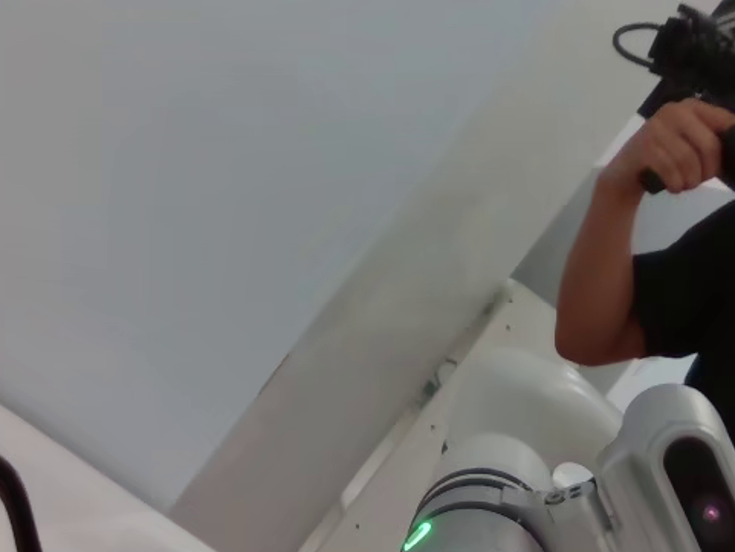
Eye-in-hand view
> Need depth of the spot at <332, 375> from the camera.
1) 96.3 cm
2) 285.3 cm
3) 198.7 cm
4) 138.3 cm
4)
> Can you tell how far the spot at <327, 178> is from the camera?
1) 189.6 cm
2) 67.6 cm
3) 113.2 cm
2)
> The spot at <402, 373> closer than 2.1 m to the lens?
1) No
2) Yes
2)
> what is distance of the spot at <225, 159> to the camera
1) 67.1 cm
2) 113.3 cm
1)
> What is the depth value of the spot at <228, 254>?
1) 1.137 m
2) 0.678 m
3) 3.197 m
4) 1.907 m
2)
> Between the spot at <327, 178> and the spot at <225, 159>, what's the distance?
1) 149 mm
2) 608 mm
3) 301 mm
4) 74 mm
4)
